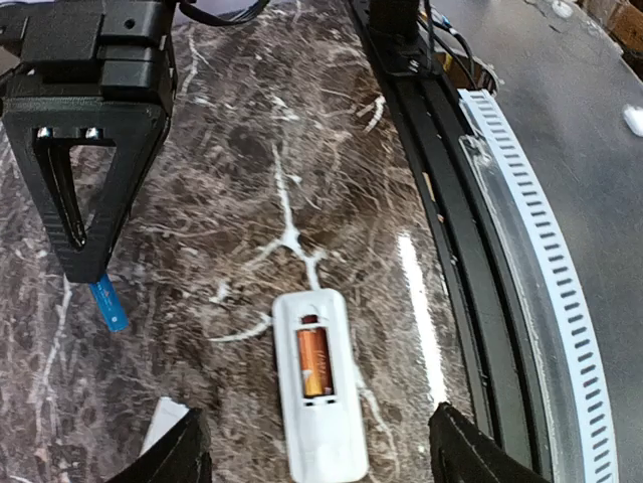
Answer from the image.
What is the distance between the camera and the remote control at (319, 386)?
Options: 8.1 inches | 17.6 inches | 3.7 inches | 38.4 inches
8.1 inches

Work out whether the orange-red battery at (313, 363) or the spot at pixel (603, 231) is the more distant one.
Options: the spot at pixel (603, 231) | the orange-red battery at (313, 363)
the spot at pixel (603, 231)

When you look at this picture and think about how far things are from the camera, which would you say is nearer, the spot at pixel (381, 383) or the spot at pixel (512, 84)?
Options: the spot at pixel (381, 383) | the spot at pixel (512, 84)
the spot at pixel (381, 383)

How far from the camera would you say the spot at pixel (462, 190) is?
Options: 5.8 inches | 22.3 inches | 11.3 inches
11.3 inches

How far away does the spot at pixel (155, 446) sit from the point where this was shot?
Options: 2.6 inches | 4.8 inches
2.6 inches

